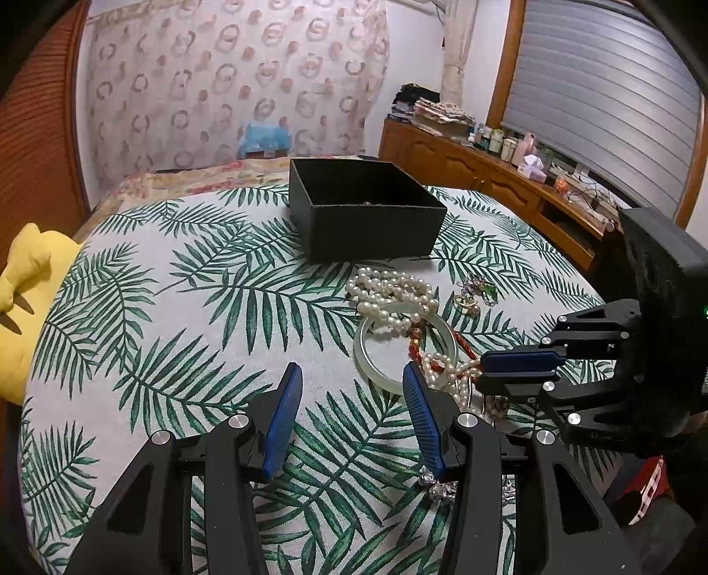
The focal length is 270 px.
Of pixel (x=496, y=144) and pixel (x=328, y=429), the shallower in depth is pixel (x=328, y=429).
Of pixel (x=452, y=201) and pixel (x=246, y=371), the shallower in depth is pixel (x=246, y=371).
Of pixel (x=328, y=129) and pixel (x=426, y=208), the shallower in depth is pixel (x=426, y=208).
From the viewpoint of this photo, pixel (x=475, y=199) is 439 mm away.
